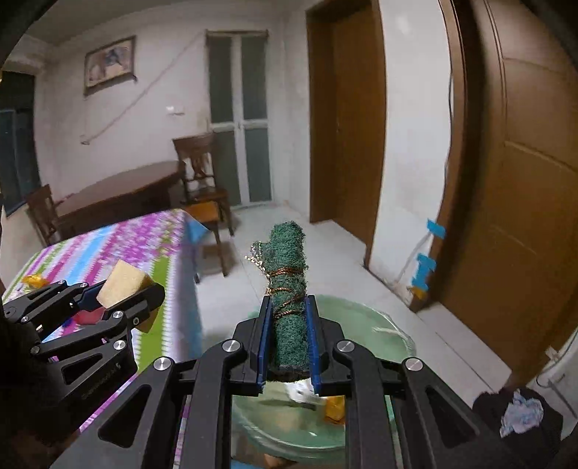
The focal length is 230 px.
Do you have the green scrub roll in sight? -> yes
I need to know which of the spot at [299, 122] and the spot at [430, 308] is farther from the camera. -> the spot at [299, 122]
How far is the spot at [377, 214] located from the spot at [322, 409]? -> 124 cm
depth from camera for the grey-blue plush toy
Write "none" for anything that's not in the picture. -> none
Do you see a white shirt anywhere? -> no
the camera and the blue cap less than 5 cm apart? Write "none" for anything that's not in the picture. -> none
